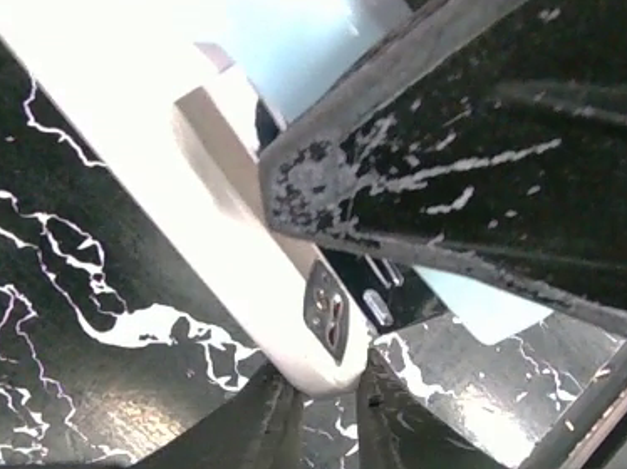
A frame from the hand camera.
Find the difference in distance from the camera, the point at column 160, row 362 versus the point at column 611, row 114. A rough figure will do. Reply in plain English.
The gap is 17 cm.

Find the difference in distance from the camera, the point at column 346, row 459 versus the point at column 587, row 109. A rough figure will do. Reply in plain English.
The gap is 20 cm.

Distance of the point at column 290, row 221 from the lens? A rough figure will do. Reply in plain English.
The point at column 290, row 221 sits about 9 cm away.

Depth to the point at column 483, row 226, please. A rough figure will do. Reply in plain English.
I'd say 8 cm.

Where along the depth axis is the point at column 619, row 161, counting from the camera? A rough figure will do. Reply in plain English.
7 cm.

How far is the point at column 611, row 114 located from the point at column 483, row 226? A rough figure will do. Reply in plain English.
Roughly 2 cm in a straight line.

